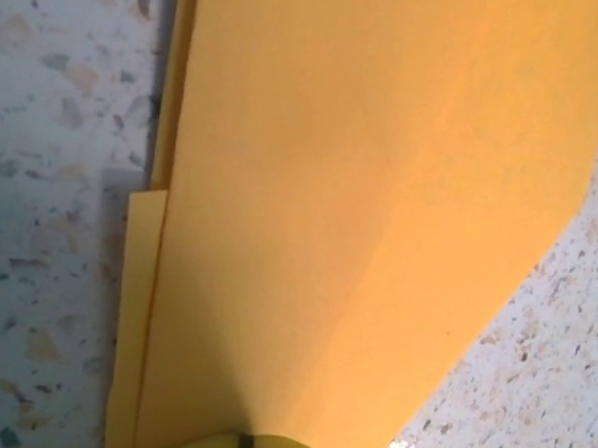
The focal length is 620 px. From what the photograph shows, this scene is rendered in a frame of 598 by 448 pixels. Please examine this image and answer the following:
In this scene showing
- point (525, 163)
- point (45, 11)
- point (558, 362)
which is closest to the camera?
point (45, 11)

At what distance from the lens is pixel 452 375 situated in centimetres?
12.3

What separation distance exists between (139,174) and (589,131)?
3.80 inches

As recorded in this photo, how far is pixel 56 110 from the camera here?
6.5 cm

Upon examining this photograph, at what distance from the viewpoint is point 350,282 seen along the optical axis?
0.095 meters

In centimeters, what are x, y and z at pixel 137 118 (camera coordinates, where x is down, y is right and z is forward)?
(-1.2, -1.9, 7.0)

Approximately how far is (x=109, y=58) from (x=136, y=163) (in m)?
0.012

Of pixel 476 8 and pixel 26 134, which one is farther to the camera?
pixel 476 8

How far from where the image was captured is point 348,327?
9.8 cm

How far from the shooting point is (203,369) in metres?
0.081

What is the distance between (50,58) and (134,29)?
10 millimetres

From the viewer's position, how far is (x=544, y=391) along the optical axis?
0.147 metres

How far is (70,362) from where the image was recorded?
72 millimetres

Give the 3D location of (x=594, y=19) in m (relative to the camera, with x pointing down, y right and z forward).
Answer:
(-0.038, 0.054, 0.121)

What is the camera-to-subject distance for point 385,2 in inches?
3.31

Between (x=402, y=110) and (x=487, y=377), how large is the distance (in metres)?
0.066

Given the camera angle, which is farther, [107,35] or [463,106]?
[463,106]

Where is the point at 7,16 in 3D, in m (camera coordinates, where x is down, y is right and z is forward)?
(-0.021, -0.029, 0.059)

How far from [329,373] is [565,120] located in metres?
0.068

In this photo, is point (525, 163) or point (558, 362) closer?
point (525, 163)

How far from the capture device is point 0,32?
0.059 meters

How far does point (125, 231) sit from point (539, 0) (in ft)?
0.265

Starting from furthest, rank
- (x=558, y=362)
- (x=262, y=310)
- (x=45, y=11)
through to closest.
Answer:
(x=558, y=362) > (x=262, y=310) > (x=45, y=11)
